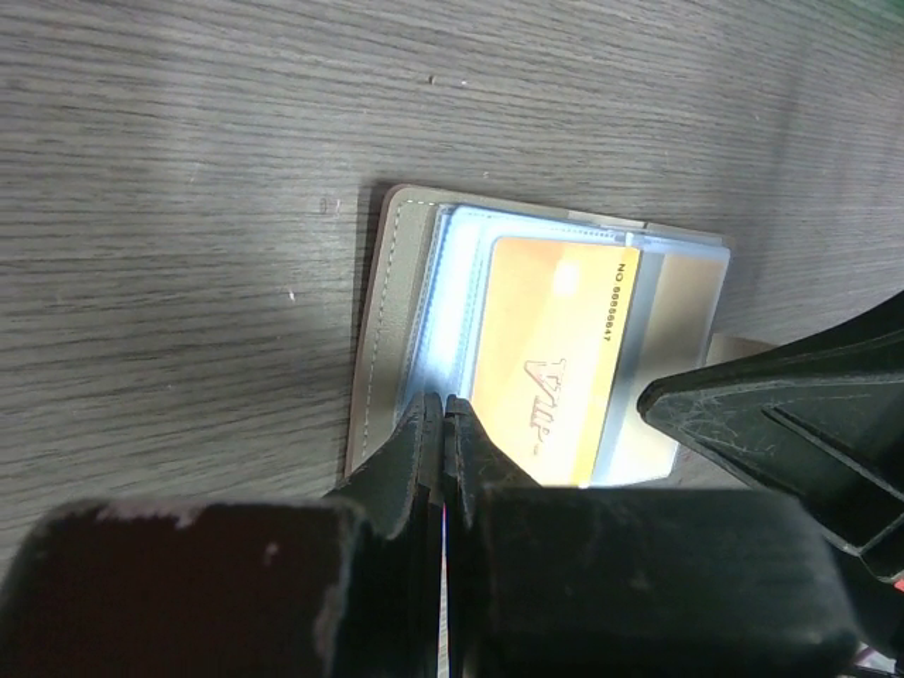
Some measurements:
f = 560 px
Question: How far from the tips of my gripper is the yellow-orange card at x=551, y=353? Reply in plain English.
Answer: Looks like 1.5 inches.

